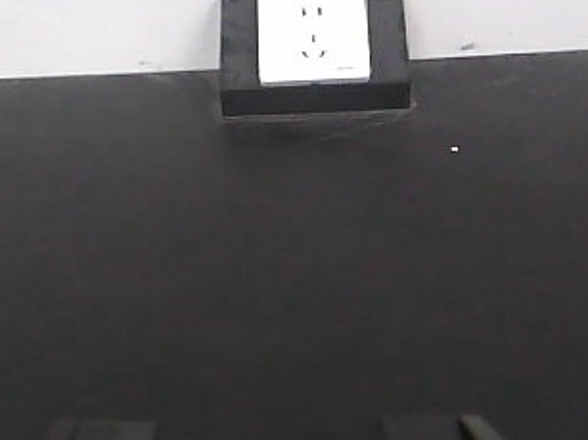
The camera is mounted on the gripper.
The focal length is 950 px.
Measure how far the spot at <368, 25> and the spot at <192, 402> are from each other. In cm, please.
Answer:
36.9 centimetres.
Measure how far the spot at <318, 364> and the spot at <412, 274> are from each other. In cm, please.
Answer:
9.4 centimetres.
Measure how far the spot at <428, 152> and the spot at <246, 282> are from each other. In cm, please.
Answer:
18.9 centimetres.
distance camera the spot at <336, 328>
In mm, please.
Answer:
524 millimetres.
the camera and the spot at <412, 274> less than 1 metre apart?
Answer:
Yes.
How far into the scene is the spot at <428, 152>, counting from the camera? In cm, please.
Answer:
67.8 centimetres.
